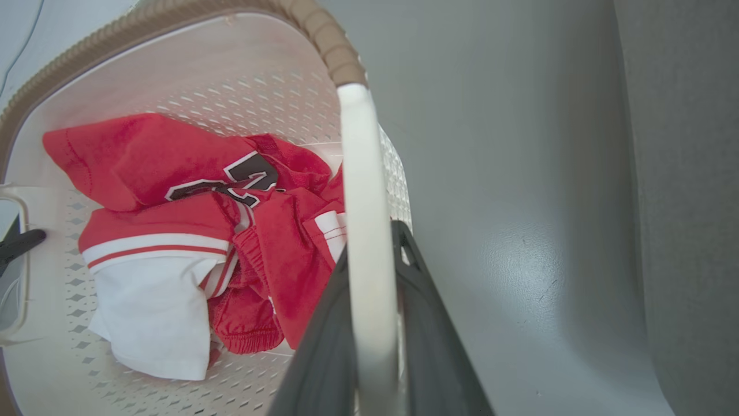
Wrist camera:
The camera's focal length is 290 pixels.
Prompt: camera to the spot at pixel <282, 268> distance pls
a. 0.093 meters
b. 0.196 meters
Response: b.

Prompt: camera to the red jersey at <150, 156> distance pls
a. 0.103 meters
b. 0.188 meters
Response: b.

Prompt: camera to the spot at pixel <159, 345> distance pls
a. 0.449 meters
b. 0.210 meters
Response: b.

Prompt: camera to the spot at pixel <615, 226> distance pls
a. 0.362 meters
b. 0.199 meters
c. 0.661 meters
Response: b.

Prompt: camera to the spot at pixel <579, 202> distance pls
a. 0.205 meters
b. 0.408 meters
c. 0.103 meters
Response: a.

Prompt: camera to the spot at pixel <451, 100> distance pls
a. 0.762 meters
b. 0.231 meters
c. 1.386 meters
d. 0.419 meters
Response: b.

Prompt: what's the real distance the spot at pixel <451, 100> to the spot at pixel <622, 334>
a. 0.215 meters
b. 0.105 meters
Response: a.

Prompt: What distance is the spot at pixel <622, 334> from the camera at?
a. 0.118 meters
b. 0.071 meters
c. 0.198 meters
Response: c.

